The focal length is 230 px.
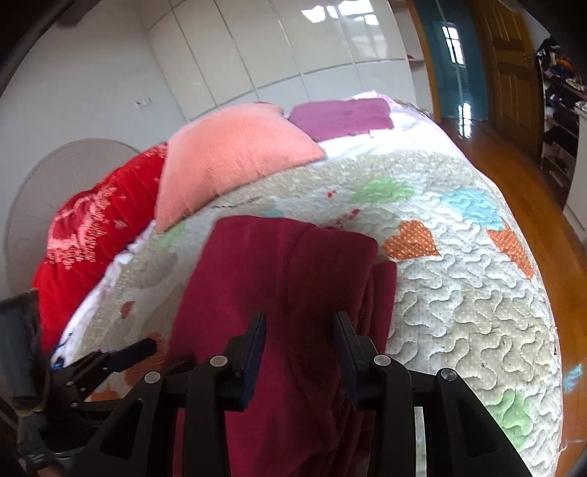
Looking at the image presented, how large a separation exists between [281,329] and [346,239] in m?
0.086

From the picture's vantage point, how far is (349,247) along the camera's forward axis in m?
0.171

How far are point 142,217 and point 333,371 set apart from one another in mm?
661

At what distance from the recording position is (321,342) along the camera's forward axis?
0.435ft

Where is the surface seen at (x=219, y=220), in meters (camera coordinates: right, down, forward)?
(-0.089, -0.046, 0.255)

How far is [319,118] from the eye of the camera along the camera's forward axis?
0.593 metres

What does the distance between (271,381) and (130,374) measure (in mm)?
219

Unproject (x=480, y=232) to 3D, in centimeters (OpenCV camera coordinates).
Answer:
(20.9, -3.1, 19.0)

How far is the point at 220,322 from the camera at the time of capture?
165mm

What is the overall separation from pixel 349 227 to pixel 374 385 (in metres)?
0.211

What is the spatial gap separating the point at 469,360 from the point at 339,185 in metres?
0.303

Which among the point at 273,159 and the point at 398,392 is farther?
the point at 273,159

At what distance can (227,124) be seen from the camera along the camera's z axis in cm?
43.0

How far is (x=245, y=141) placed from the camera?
16.24 inches

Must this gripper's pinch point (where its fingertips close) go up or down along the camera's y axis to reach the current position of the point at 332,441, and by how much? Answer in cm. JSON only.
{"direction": "down", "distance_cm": 6.9}

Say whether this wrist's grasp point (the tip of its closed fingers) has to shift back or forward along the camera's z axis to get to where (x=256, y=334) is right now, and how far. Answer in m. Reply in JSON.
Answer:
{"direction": "back", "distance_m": 0.030}

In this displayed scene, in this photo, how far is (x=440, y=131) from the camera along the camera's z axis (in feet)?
1.448

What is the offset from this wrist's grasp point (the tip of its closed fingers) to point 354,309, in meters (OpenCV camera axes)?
(0.038, -0.004, 0.014)

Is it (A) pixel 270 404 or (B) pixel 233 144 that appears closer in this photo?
(A) pixel 270 404

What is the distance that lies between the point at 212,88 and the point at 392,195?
6.937 ft

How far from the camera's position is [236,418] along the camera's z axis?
0.372ft

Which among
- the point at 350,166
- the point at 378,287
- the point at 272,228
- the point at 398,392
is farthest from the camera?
the point at 350,166

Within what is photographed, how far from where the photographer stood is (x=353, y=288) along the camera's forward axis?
0.490 feet

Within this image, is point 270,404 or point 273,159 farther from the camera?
point 273,159

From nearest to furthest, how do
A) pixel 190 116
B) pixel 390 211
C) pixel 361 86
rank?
pixel 390 211 → pixel 361 86 → pixel 190 116

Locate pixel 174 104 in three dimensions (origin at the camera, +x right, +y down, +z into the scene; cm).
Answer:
(-119.4, -153.5, 160.6)

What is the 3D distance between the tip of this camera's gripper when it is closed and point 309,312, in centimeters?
2.0
